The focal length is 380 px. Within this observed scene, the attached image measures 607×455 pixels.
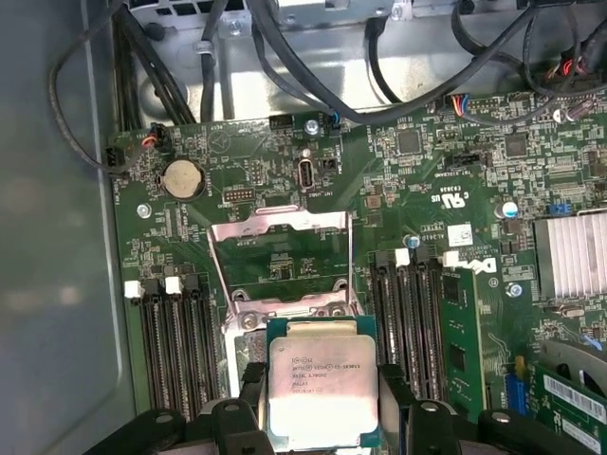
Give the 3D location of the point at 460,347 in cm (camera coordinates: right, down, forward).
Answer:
(7.7, 5.6, 18.2)

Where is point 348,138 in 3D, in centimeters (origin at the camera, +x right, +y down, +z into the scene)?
(2.6, -5.0, 20.4)

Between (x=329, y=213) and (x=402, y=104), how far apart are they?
0.068 m

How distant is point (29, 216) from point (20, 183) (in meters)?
0.013

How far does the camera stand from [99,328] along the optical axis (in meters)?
0.182

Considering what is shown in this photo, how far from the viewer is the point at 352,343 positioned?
0.504 ft

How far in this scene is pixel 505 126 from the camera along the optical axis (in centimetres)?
20.4

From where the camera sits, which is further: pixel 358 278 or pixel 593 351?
pixel 358 278

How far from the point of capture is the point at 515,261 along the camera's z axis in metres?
0.204

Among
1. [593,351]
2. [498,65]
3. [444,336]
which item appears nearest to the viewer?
[593,351]

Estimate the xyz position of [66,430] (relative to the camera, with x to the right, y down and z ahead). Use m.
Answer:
(-0.095, 0.080, 0.150)

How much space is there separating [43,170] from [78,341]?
75 mm

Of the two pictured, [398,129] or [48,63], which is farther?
[398,129]

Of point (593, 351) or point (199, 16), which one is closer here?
point (593, 351)

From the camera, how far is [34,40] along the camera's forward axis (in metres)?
0.154

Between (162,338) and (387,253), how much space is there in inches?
5.03

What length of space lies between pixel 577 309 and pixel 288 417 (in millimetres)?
168

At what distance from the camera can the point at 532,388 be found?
0.184m

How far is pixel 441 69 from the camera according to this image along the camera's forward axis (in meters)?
0.217

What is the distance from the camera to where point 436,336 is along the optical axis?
0.199m

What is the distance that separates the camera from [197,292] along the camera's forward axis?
0.622 ft

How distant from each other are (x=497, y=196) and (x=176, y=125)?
17.8 cm

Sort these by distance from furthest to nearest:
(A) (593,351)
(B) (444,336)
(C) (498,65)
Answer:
(C) (498,65), (B) (444,336), (A) (593,351)
